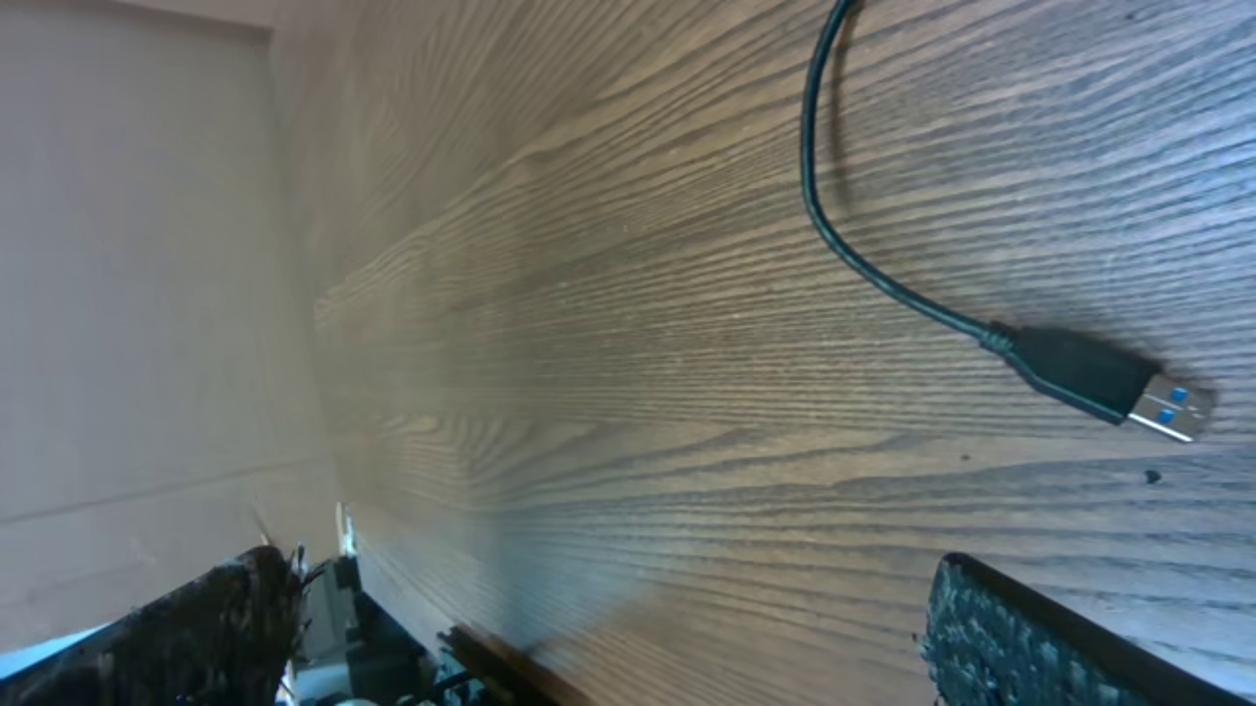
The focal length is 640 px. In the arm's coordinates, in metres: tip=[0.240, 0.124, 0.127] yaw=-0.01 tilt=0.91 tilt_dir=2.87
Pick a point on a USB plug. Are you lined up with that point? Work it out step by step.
USB plug: pixel (1101, 379)
Where the gripper would land if lowered vertically: (1008, 407)
Error right in the image ≈ 0.023 m
Error up in the image ≈ 0.015 m
Image right, in the arm's axes = (cos(yaw), sin(yaw)) = (cos(-0.01), sin(-0.01)) = (1.000, -0.010)
Image up, in the arm's axes = (-sin(yaw), cos(yaw)) = (0.010, 1.000)
Move = error right × image right + error up × image up = 0.023 × (1.000, -0.010) + 0.015 × (0.010, 1.000) = (0.023, 0.015) m
Goal = tip + move = (0.240, 0.124) + (0.023, 0.015) = (0.263, 0.139) m
Length of the move = √(0.023² + 0.015²) = 0.027 m
Lined up (within 0.02 m)? 0.027 ≥ 0.02, so no
